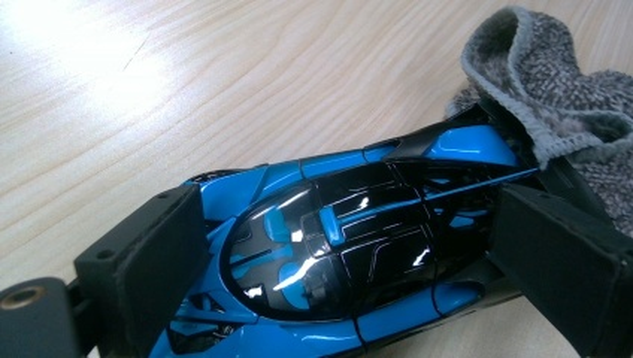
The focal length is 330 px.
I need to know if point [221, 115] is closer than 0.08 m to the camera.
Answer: No
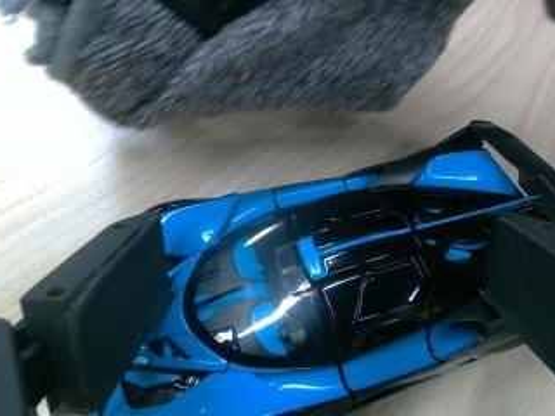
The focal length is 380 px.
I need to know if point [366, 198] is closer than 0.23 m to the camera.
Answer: Yes
